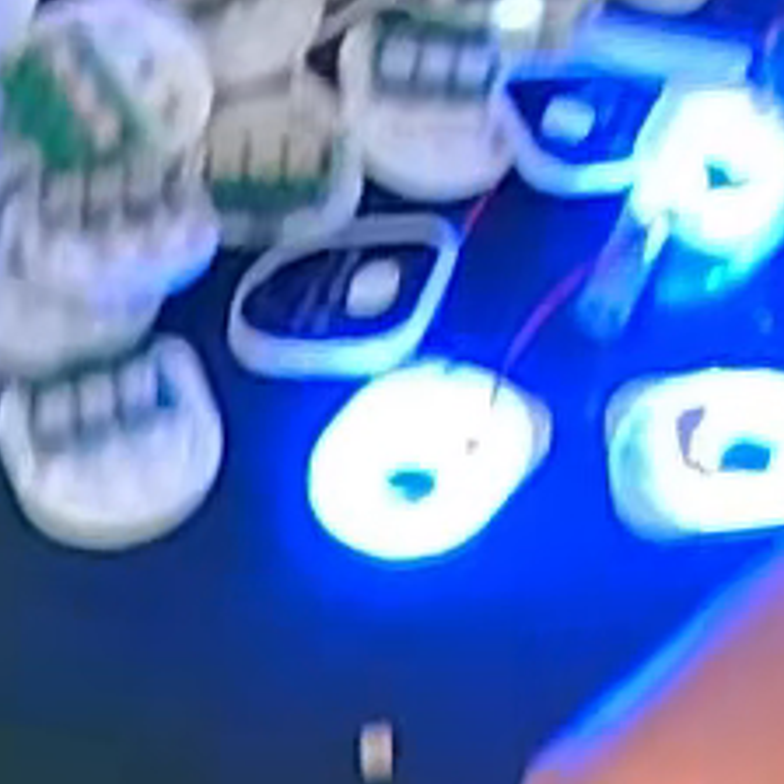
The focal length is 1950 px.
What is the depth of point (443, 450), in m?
0.464
